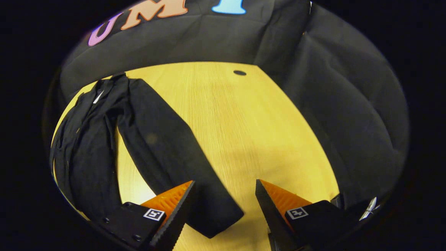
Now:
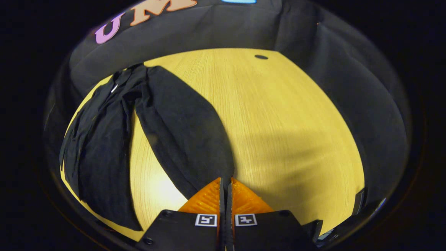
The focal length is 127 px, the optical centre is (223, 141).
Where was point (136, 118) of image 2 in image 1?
[119, 136]
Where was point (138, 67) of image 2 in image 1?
[120, 78]
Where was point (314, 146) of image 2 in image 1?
[285, 162]
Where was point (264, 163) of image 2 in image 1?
[238, 180]
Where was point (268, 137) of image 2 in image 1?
[241, 156]
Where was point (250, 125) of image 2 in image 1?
[224, 145]
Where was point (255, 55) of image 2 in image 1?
[234, 71]
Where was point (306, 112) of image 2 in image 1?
[278, 129]
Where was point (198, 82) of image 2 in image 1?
[177, 99]
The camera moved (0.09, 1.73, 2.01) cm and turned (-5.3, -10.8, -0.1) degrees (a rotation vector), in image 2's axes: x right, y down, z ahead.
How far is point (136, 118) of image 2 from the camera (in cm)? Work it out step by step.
In image 1: (119, 136)
Lens distortion: too large to triangulate
Depth ≈ 22.4 cm
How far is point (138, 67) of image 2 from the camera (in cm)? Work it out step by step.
In image 1: (120, 78)
Lens distortion: too large to triangulate
Depth ≈ 33.0 cm
